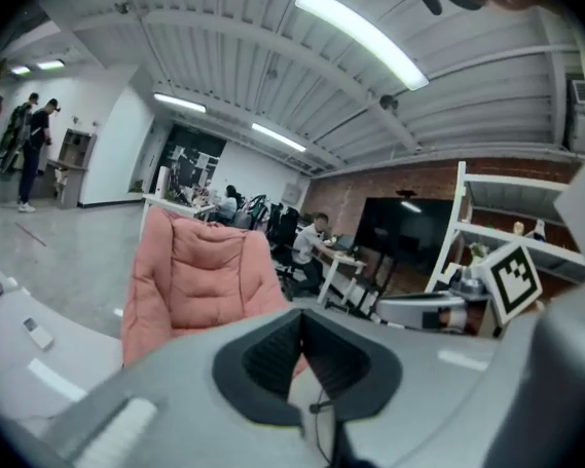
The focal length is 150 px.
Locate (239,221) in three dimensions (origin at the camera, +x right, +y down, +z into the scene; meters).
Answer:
(-0.734, -0.177, 2.059)

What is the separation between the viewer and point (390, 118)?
1546mm

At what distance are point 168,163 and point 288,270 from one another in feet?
14.489

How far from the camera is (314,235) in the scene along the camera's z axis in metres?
2.004

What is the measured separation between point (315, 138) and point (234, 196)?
6.843 feet

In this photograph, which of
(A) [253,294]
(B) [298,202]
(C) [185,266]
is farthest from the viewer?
(B) [298,202]

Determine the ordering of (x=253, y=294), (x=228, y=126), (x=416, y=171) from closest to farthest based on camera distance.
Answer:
(x=253, y=294)
(x=416, y=171)
(x=228, y=126)

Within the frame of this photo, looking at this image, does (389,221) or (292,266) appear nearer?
(389,221)

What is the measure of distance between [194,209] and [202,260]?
101.8 centimetres

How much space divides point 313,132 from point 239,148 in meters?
2.276

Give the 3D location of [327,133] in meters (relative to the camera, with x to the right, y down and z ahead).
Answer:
(0.694, -2.010, 2.737)

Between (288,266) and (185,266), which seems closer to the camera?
(185,266)

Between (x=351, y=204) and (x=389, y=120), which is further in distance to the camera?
(x=351, y=204)

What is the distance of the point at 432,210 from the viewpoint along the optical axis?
4.031 feet

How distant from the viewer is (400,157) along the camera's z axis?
2.090m

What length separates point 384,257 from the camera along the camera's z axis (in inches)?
67.11

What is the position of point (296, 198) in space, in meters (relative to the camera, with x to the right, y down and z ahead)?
(0.128, -1.103, 4.716)

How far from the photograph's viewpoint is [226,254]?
0.754m

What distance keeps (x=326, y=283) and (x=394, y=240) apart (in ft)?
3.300

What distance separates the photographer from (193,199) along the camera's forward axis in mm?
1467

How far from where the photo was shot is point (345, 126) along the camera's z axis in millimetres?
2303

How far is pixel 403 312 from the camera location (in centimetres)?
14.2

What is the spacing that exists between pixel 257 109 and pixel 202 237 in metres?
3.130
